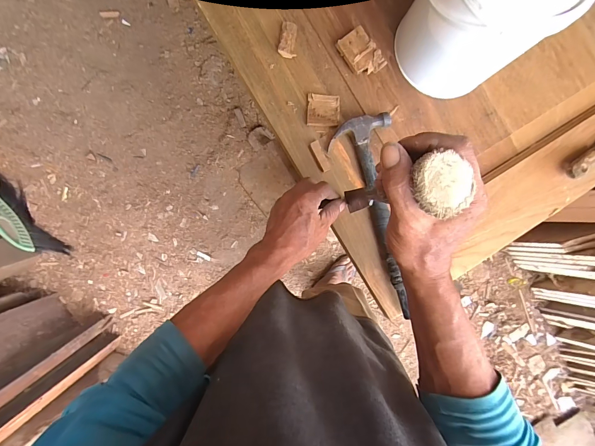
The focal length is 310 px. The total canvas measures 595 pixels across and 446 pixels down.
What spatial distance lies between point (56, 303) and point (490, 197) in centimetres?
140.8

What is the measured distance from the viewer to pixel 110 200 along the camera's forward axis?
1230 mm

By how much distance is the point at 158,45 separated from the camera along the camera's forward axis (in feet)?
4.251

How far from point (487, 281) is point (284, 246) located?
1382 millimetres

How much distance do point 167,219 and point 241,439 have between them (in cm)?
115.7

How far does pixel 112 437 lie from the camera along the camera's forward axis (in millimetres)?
243

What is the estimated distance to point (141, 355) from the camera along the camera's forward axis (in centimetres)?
30.8

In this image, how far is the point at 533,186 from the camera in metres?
0.546

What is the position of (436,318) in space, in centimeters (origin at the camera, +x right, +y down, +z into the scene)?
(12.8, 8.8, 28.7)

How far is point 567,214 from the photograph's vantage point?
3.693 feet

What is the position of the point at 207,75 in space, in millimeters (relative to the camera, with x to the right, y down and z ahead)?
(-372, -609, 1281)

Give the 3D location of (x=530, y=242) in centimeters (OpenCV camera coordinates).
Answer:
(97.0, 8.0, 129.4)

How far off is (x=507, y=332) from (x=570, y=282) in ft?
1.230

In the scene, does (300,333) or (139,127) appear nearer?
(300,333)

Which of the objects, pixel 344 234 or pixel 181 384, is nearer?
pixel 181 384

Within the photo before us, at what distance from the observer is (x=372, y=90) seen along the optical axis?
53.2 centimetres

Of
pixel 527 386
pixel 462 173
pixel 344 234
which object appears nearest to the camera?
pixel 462 173

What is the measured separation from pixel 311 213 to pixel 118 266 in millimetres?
1103

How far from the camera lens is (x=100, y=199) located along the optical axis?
4.015 ft

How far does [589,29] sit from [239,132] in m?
1.055

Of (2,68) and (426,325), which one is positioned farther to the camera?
(2,68)

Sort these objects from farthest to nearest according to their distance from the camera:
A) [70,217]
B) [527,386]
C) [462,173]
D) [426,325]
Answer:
[527,386] > [70,217] > [426,325] > [462,173]

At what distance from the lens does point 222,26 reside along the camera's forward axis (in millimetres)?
517
